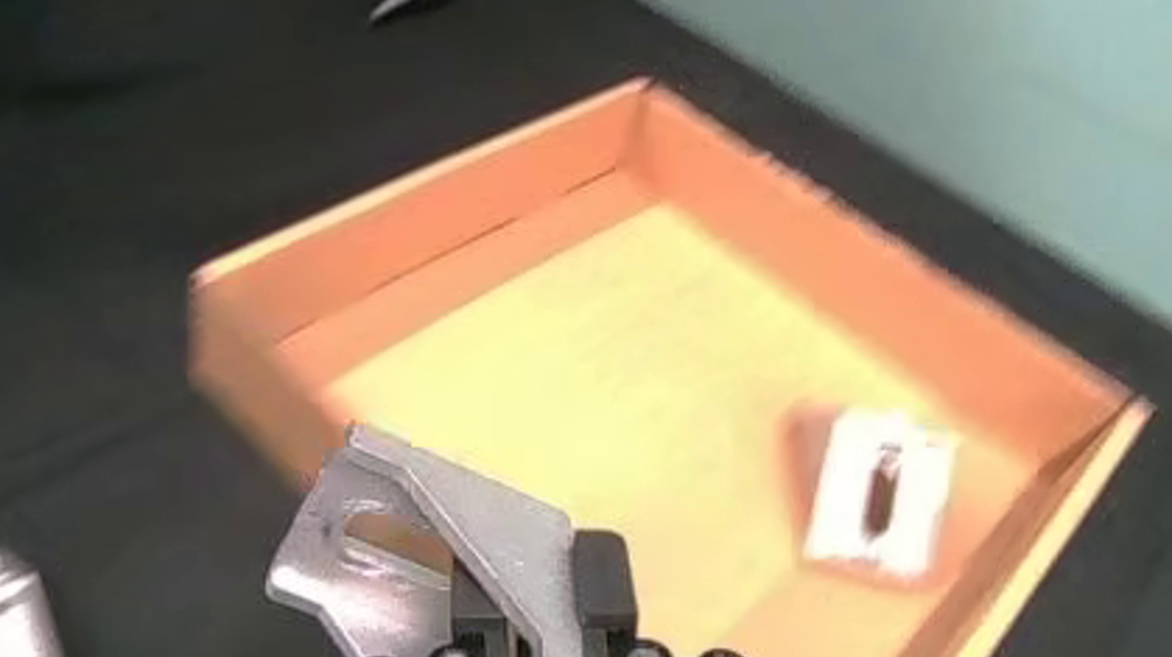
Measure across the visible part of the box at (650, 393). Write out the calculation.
Real size ≈ 20.3 cm
Edge pixels: (349, 202), (1010, 622)
Size in pixels = sqrt((1010 - 349)^2 + (622 - 202)^2) = 783 px
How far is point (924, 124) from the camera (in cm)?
77.8
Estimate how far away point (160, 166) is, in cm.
39.0
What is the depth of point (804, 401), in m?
0.361
